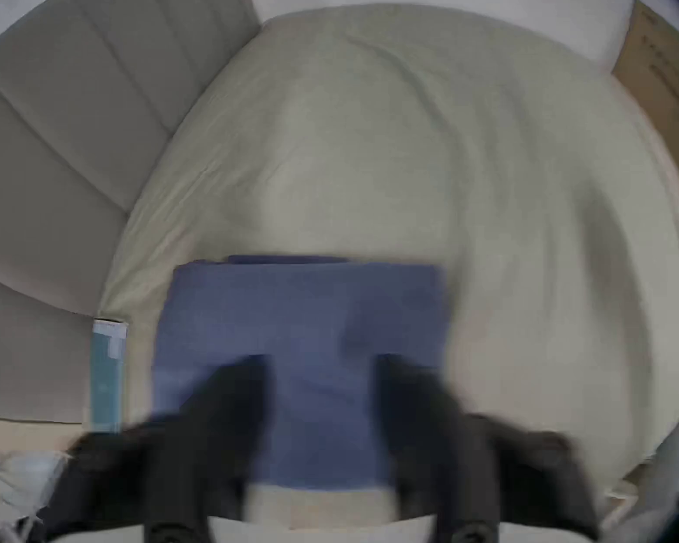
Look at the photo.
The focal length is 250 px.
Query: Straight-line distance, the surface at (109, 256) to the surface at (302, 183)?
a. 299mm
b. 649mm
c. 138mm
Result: a. 299mm
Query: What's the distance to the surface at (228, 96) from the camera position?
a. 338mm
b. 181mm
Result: a. 338mm
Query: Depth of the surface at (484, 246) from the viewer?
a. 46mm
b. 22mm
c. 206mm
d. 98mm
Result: c. 206mm
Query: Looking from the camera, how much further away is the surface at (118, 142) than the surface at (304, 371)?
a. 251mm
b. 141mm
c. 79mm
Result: c. 79mm
